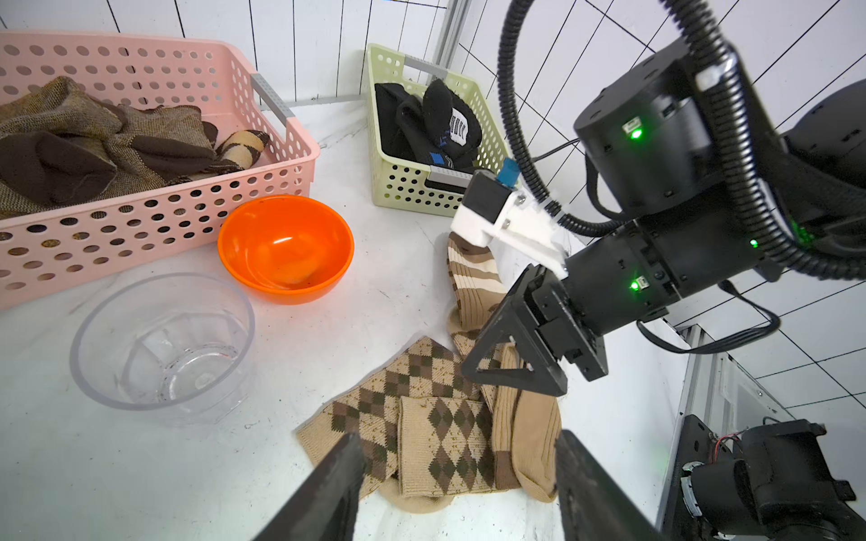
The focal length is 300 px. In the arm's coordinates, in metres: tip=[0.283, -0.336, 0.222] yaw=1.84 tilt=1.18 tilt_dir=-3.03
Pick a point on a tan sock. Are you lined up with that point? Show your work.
Tan sock: at (536, 415)
Where the gripper would land if lowered vertically: (353, 498)
Error right in the image ≈ 0.167 m
Error up in the image ≈ 0.069 m
Image right, in the arm's axes = (cos(yaw), sin(yaw)) = (cos(1.84), sin(1.84)) = (-0.266, 0.964)
Image up, in the arm's axes = (-sin(yaw), cos(yaw)) = (-0.964, -0.266)
Move = error right * image right + error up * image up = 0.167 * (-0.266, 0.964) + 0.069 * (-0.964, -0.266) = (-0.111, 0.143) m
Target = tip + move = (0.283, -0.336) + (-0.111, 0.143) = (0.172, -0.193) m
Length of the move = sqrt((-0.111)^2 + 0.143^2) = 0.181 m
Lined up (within 0.02 m)? 0.181 >= 0.02, so no
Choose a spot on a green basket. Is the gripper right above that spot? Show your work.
Green basket: at (398, 173)
Where the gripper would land if lowered vertically: (353, 498)
Error right in the image ≈ -0.013 m (as if seen from straight overhead; perspective puts the point's pixel right of the landing spot)
Error up in the image ≈ 0.309 m
Image right, in the arm's axes = (cos(yaw), sin(yaw)) = (cos(1.84), sin(1.84)) = (-0.266, 0.964)
Image up, in the arm's axes = (-sin(yaw), cos(yaw)) = (-0.964, -0.266)
Move = error right * image right + error up * image up = -0.013 * (-0.266, 0.964) + 0.309 * (-0.964, -0.266) = (-0.294, -0.095) m
Target = tip + move = (0.283, -0.336) + (-0.294, -0.095) = (-0.011, -0.431) m
Length of the move = sqrt((-0.294)^2 + (-0.095)^2) = 0.309 m
Lined up (within 0.02 m)? 0.309 >= 0.02, so no
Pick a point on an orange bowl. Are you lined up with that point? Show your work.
Orange bowl: at (287, 243)
Where the gripper would land if lowered vertically: (353, 498)
Error right in the image ≈ -0.110 m
Error up in the image ≈ 0.202 m
Image right, in the arm's axes = (cos(yaw), sin(yaw)) = (cos(1.84), sin(1.84)) = (-0.266, 0.964)
Image up, in the arm's axes = (-sin(yaw), cos(yaw)) = (-0.964, -0.266)
Move = error right * image right + error up * image up = -0.110 * (-0.266, 0.964) + 0.202 * (-0.964, -0.266) = (-0.165, -0.160) m
Target = tip + move = (0.283, -0.336) + (-0.165, -0.160) = (0.118, -0.496) m
Length of the move = sqrt((-0.165)^2 + (-0.160)^2) = 0.230 m
Lined up (within 0.02 m)? 0.230 >= 0.02, so no
